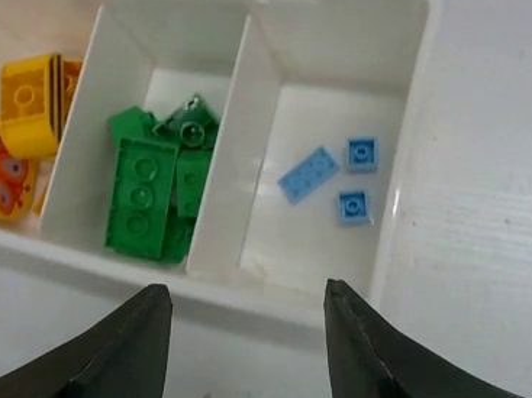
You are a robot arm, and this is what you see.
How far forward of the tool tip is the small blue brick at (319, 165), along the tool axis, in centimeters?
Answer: 14.2 centimeters
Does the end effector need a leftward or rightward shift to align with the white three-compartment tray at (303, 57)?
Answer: right
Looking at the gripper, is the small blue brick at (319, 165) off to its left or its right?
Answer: right
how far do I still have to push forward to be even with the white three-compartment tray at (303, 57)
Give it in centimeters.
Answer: 17.9 centimeters
